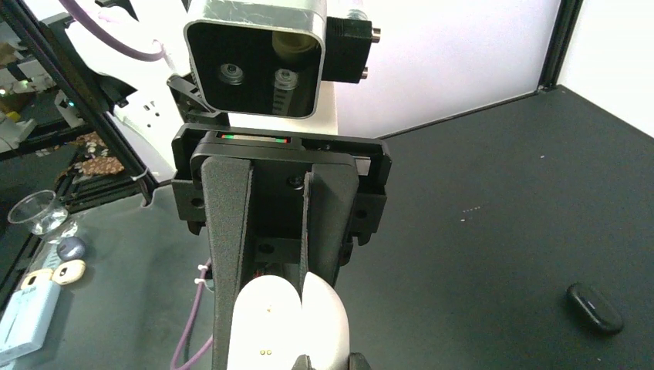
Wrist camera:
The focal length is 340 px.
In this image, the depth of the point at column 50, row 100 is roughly 126.7 centimeters.
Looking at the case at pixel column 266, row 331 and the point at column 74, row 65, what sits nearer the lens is the case at pixel column 266, row 331.
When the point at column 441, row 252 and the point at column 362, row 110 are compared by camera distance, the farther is the point at column 362, row 110.
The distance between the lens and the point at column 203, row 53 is 10.6 centimeters.
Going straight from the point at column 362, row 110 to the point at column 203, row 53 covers 69.0 centimeters.
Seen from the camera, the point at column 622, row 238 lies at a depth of 49.3 centimeters.
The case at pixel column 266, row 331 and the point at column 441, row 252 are 47.4 centimeters apart.
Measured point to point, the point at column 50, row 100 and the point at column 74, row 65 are 121.1 centimeters apart.
